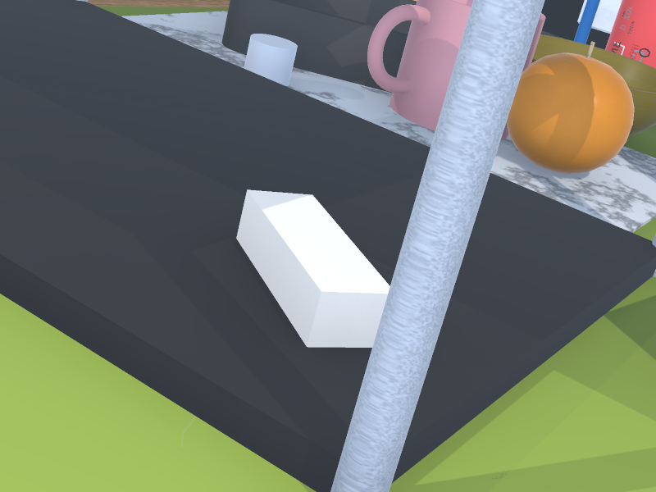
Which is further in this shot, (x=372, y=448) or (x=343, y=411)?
(x=343, y=411)

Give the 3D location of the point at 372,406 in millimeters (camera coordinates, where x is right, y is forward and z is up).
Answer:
(12, 285, -43)

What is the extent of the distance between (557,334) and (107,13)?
430 millimetres

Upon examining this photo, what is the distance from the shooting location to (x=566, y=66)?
2.098 ft

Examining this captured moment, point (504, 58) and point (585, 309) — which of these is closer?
point (504, 58)

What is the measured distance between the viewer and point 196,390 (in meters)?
0.332

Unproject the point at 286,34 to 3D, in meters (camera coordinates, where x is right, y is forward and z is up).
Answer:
(-0.030, 0.750, 0.150)

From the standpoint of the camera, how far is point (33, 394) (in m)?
0.324

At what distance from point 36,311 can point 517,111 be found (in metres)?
0.374

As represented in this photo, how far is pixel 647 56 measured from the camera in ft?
2.769

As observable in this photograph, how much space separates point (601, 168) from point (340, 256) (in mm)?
374

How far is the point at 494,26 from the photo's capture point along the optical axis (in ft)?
0.799

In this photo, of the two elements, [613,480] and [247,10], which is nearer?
[613,480]

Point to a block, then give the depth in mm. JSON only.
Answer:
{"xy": [312, 269], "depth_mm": 368}

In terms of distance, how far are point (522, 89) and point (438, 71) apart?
0.200 ft

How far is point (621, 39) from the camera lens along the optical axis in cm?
85.4

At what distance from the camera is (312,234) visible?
396 millimetres

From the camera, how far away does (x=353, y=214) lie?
0.487m
